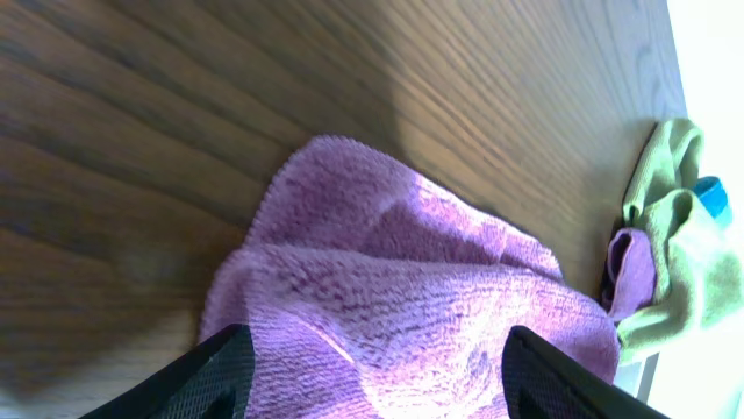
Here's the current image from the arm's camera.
lateral move to align with the purple cloth at 631,268:
Right 0.274 m.
the purple cloth at 631,268 camera depth:
0.399 m.
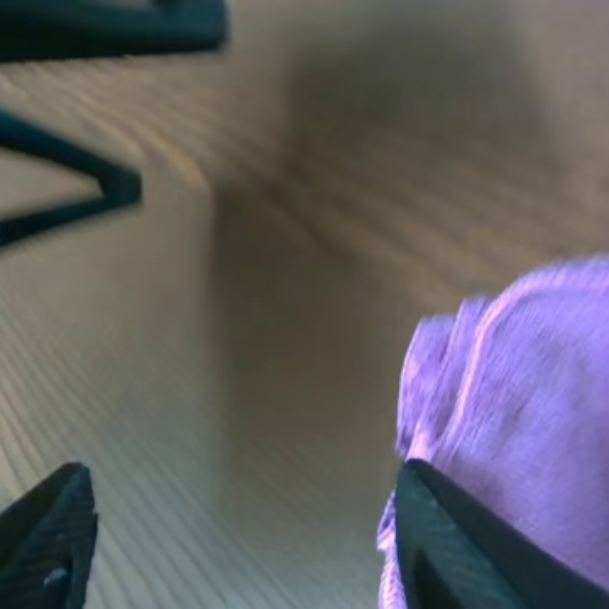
lateral move to align with the purple cloth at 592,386:
Right 0.115 m.
the purple cloth camera depth:
0.177 m.
